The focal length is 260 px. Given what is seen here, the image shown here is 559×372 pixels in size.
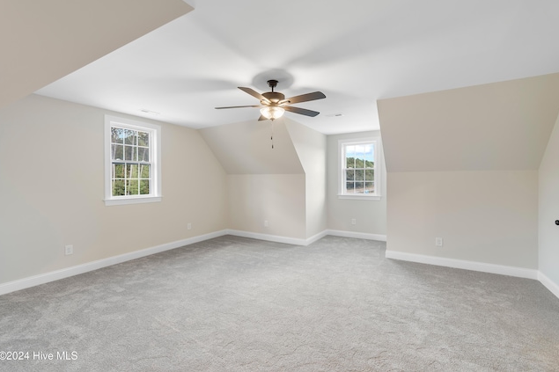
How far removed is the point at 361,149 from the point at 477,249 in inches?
113

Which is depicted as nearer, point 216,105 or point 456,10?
point 456,10

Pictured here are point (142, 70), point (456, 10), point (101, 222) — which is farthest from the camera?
point (101, 222)

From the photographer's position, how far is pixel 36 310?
2617mm

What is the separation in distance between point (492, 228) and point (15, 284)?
619cm

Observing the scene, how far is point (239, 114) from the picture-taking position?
420cm

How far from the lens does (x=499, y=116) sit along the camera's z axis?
3.11m

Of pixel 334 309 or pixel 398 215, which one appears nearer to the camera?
pixel 334 309

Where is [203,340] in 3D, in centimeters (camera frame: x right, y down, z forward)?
(-63, 128, 214)

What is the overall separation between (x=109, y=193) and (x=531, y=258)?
6.06 meters

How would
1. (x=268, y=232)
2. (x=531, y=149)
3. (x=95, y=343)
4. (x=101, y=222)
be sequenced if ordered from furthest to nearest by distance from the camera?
(x=268, y=232)
(x=101, y=222)
(x=531, y=149)
(x=95, y=343)

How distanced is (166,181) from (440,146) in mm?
4587

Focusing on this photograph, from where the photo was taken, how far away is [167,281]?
3.35 m

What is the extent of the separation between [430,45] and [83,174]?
14.6 feet

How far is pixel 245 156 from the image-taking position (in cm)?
549

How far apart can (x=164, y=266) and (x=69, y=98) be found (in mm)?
2656

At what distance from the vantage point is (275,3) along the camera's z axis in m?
1.61

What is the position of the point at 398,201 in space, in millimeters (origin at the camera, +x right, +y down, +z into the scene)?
(1961, 261, 4271)

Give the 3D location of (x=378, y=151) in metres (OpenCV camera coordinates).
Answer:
(2.10, -0.73, 5.52)

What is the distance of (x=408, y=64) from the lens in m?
2.42

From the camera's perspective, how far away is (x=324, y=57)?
7.56 ft

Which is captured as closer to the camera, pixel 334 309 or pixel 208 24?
pixel 208 24

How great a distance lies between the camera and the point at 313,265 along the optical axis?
13.1ft
